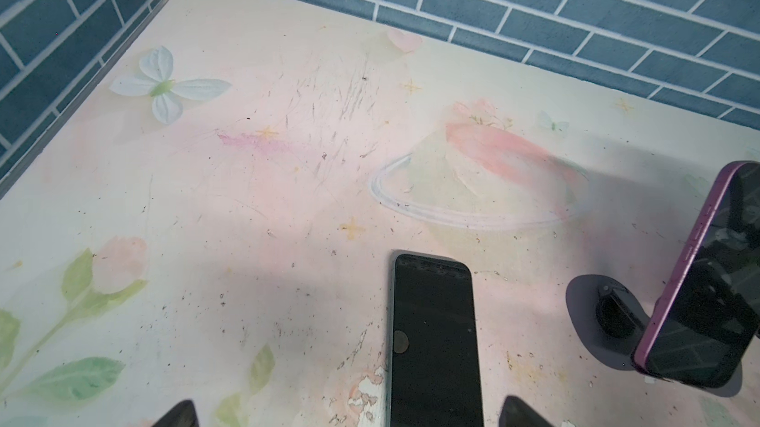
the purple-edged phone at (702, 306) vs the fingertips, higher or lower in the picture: higher
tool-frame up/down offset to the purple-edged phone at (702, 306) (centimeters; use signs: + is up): -4.8
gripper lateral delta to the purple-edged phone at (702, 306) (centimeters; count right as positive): 24.9
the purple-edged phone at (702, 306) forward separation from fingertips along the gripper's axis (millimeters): 104
